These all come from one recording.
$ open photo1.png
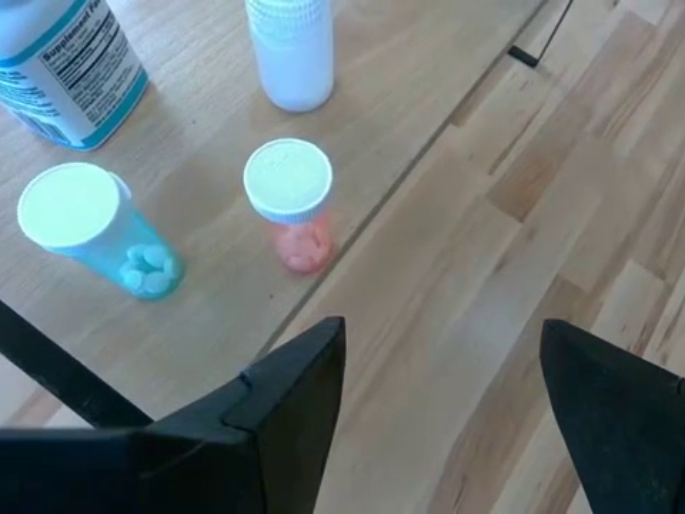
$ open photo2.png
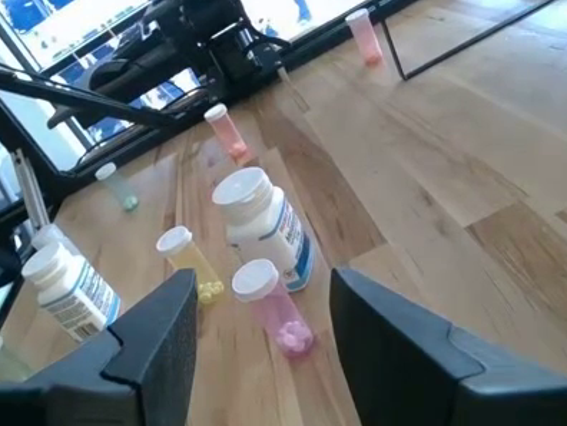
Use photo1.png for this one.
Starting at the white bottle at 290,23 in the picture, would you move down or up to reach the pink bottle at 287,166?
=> down
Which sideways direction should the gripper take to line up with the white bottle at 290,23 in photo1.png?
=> left
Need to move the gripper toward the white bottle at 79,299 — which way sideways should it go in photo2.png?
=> left
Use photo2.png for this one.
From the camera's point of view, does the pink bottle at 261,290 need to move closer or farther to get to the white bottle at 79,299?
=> farther
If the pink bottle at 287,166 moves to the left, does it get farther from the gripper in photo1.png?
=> yes
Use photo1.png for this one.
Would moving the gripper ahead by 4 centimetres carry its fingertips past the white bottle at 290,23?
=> no
